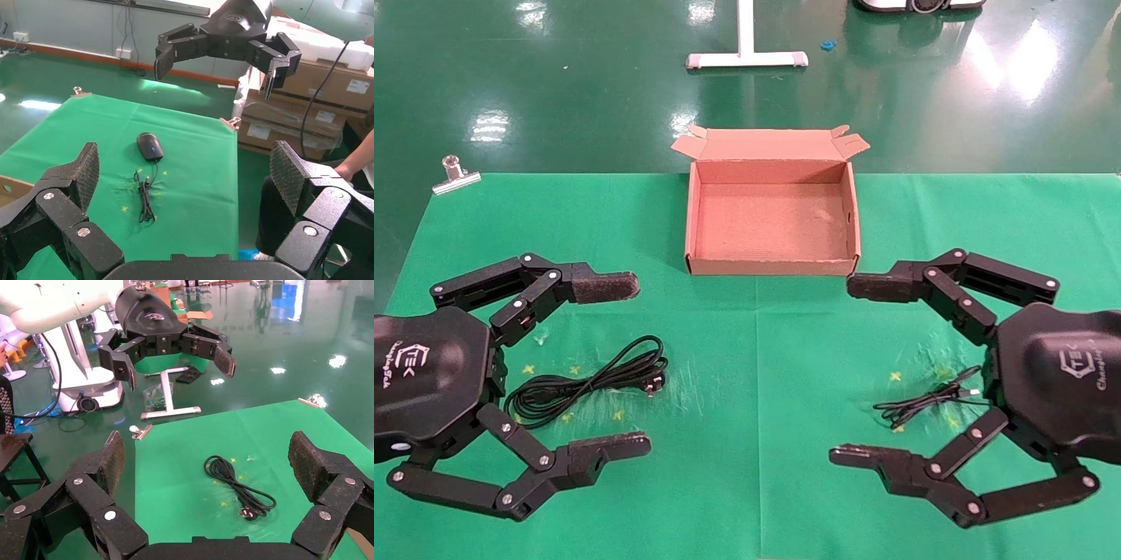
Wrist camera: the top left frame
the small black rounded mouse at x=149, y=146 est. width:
5.8 centimeters
